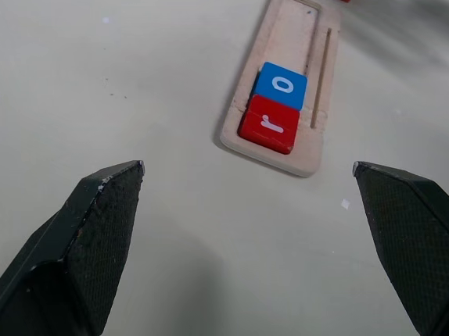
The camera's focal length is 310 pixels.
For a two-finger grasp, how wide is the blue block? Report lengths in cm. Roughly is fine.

Somewhere near 3 centimetres.

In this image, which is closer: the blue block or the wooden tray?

The blue block, it seems.

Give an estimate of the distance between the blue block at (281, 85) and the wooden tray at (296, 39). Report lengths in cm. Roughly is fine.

Somewhere around 5 centimetres.

